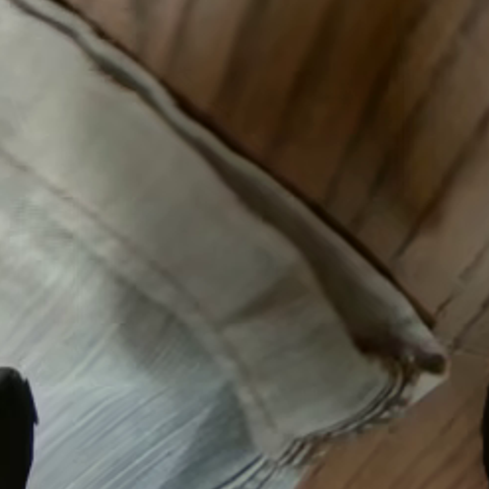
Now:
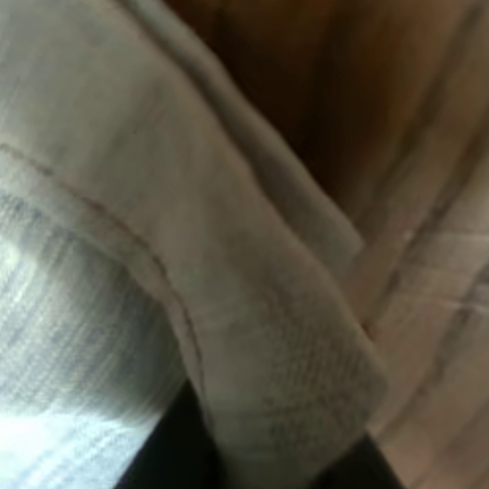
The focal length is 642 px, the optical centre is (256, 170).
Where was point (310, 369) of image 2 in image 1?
moved
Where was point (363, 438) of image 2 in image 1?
on the gripper
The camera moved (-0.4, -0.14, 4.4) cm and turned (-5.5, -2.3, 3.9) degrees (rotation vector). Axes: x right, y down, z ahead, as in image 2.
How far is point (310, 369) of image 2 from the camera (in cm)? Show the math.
In image 1: it moved, so can't triangulate
Depth by eye ≈ 7.3 cm
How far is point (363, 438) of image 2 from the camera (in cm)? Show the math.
In image 1: it moves with the camera, so can't triangulate
Depth by eye ≈ 7.0 cm
